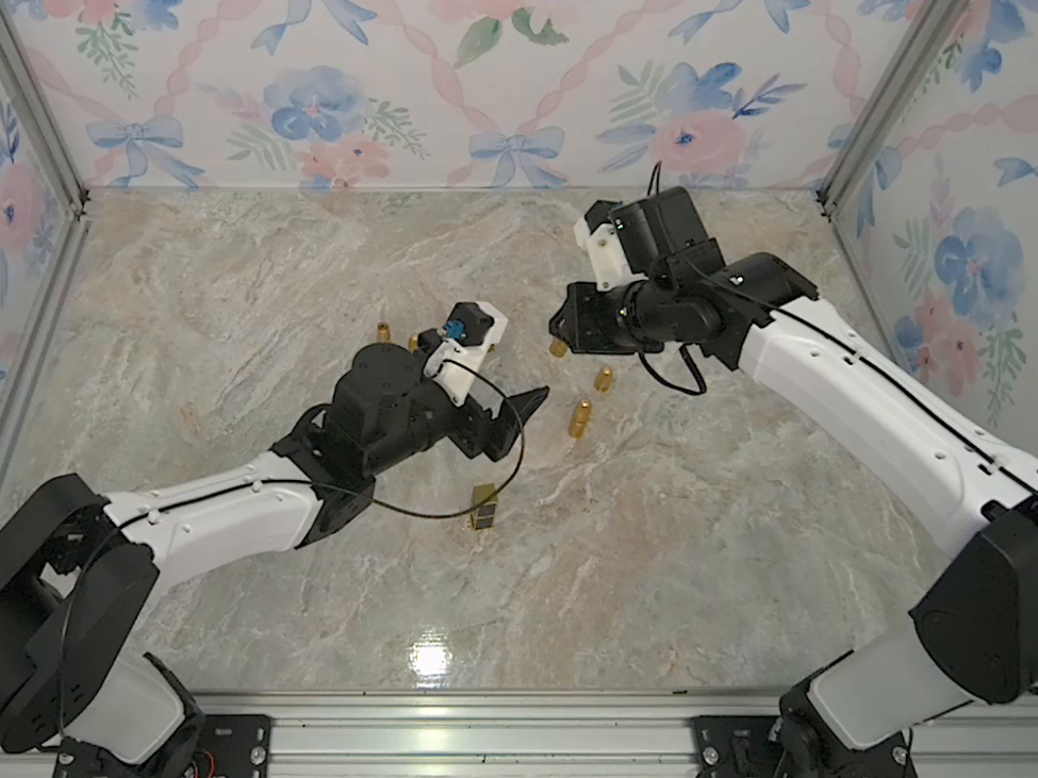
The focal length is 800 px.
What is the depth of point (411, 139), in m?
1.193
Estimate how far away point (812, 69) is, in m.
1.103
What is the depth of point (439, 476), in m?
0.939
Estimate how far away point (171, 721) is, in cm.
63.3
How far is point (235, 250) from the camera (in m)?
1.169
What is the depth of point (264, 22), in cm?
104.4
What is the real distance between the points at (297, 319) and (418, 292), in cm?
17.3
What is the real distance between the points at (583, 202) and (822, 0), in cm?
41.1
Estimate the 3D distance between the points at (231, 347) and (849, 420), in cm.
75.0
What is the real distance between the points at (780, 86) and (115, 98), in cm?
94.6
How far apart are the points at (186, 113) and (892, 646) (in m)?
1.023
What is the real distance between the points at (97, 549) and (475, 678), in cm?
47.4
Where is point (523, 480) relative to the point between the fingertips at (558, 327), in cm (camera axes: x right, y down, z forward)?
-2.3, 18.8, 9.9
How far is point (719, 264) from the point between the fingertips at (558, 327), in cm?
22.6
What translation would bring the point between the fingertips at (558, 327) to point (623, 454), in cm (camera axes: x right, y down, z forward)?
10.2, 16.3, 12.3
